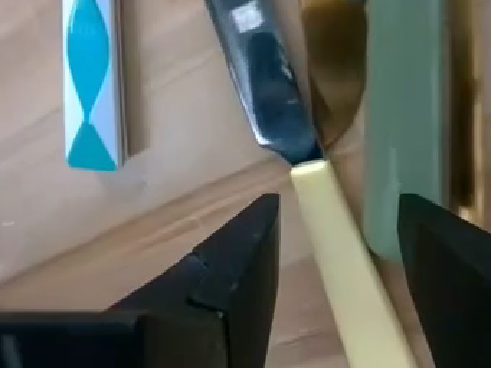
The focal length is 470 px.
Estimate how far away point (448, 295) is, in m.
0.079
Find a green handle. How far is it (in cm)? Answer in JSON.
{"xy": [399, 59], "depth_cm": 10.4}
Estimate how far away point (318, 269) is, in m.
0.134
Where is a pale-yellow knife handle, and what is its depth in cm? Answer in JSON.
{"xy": [334, 268], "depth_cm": 12.1}
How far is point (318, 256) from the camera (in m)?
0.121
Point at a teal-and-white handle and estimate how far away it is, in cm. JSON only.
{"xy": [92, 16], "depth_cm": 11.0}
